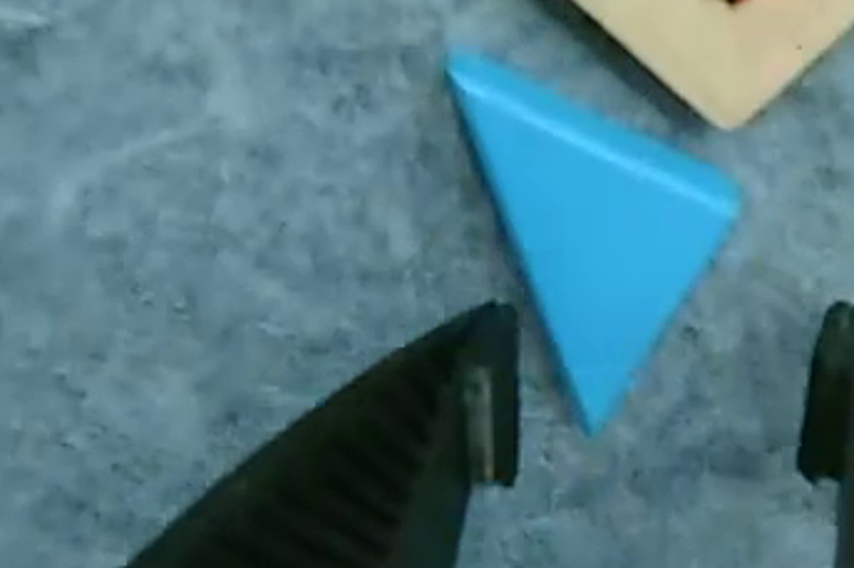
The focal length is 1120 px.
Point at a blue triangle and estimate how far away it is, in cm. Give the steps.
Position in the image: (602, 217)
Endpoints: (510, 244), (711, 164)
Apparent size = √((711 − 510)² + (244 − 164)²) = 216 px
Real size ≈ 2.3 cm
Distance = focal length × real size / apparent size = 1120 × 2.3 / 216 = 11.9 cm
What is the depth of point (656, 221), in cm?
11.8
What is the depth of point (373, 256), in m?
0.131
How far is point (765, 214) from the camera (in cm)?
12.7
